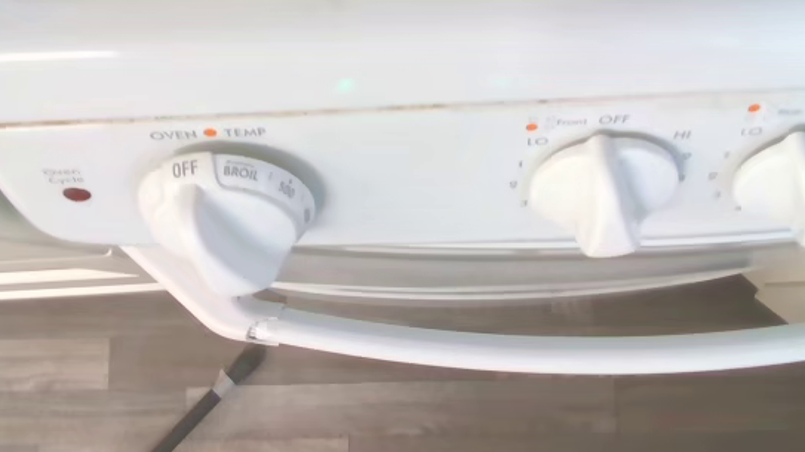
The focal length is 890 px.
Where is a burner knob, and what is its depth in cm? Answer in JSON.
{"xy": [604, 188], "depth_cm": 28.6}
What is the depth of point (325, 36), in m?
0.261
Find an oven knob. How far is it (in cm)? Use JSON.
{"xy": [226, 223], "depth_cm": 29.5}
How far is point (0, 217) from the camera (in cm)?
35.4
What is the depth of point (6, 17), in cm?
26.4
